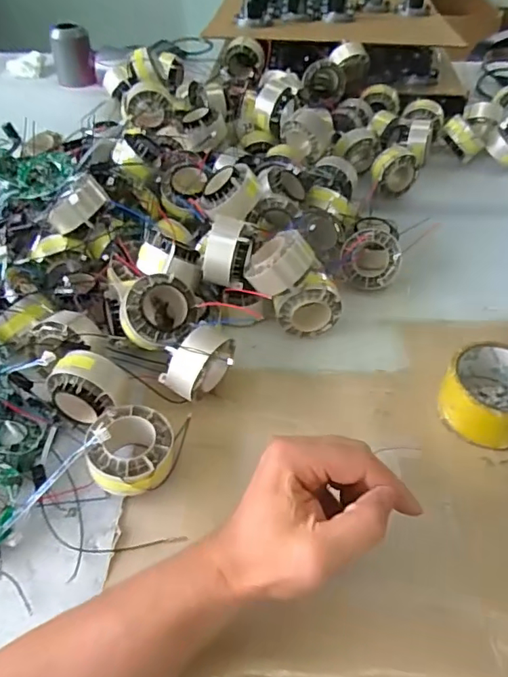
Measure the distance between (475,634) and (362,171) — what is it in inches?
24.19

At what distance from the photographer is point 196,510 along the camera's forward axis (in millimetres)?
407

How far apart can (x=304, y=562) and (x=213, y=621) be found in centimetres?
6.8

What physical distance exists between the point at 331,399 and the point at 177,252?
0.675ft

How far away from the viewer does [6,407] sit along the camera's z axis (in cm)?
44.9

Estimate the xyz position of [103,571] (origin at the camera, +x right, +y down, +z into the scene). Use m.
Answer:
(-0.109, 0.168, 0.370)

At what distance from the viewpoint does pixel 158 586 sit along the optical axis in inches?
11.64

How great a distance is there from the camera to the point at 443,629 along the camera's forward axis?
0.343 meters

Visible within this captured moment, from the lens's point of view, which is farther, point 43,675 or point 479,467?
point 479,467

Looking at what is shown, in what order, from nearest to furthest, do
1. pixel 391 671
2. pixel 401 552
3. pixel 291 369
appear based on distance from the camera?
pixel 391 671 < pixel 401 552 < pixel 291 369

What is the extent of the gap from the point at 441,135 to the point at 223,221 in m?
0.513

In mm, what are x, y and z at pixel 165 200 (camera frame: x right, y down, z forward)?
(-102, -158, 590)

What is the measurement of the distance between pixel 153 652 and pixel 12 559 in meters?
0.158

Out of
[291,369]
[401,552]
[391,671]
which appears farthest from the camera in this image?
[291,369]

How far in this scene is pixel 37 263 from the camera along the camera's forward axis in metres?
0.526

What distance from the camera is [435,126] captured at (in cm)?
82.8

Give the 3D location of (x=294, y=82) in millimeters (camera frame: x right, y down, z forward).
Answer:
(64, -398, 798)

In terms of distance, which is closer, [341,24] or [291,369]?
[291,369]

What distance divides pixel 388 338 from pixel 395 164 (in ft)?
0.978

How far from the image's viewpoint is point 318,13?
100.7 centimetres

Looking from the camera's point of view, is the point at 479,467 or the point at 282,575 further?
the point at 479,467

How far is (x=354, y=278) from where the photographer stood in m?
0.579

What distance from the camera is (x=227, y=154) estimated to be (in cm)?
71.6
